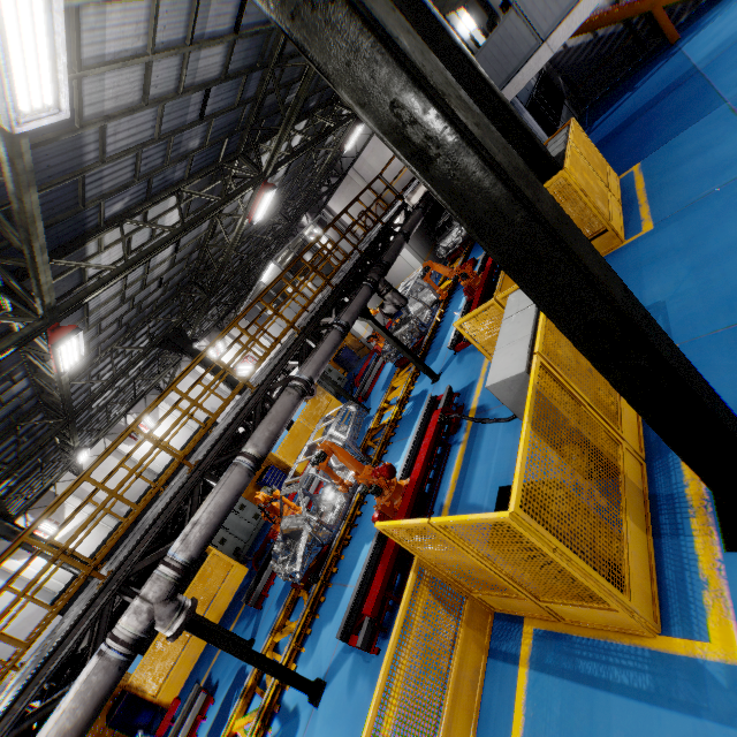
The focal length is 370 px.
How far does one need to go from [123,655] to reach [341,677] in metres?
3.54

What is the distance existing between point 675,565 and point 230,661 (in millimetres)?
10864

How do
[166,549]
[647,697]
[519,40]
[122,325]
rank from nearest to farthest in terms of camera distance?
1. [647,697]
2. [166,549]
3. [519,40]
4. [122,325]

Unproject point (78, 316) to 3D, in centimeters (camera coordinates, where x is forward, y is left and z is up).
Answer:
(1073, 843, 153)

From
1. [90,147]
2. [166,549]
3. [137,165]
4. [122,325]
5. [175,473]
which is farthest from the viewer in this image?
[175,473]

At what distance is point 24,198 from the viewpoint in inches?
181

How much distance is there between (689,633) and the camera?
3.46 meters

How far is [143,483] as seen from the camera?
26.1 m

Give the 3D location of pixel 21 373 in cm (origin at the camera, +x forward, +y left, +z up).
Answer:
(1030, 970, -14)

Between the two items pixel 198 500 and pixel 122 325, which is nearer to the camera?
pixel 198 500

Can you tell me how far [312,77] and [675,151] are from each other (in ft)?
30.9

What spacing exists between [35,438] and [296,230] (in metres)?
23.7

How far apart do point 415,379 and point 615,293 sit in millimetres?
10396

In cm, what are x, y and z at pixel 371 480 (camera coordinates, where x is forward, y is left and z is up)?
(786, -6, -239)

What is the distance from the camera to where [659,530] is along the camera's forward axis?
13.8 ft

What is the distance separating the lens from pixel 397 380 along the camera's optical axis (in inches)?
534

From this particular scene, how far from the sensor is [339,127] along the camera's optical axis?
50.1 ft

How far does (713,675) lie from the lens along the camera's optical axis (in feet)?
10.4

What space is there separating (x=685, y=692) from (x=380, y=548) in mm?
5120

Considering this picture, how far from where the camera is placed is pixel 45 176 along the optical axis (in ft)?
20.5

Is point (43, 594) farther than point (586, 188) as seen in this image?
Yes

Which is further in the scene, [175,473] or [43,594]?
[43,594]

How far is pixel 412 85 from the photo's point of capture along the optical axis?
211 cm
